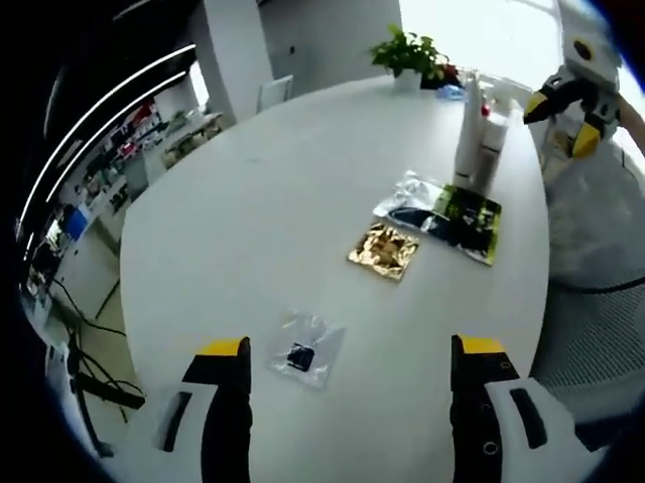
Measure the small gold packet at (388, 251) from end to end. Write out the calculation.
Physical span ~ 6.0 cm
Edges: (362, 239), (409, 261)
Span in the image = sqrt((409 - 362)**2 + (261 - 239)**2) = 52 px
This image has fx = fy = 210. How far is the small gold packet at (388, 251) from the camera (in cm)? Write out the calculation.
Distance from the camera = focal length * physical span / span in the image = 210 * 6.0 / 52 = 24.2 cm
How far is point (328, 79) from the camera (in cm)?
212.5
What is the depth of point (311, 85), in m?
2.28
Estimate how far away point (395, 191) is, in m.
0.29
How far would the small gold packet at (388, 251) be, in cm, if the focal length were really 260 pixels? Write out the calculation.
Distance from the camera = focal length * physical span / span in the image = 260 * 6.0 / 52 = 30.0 cm
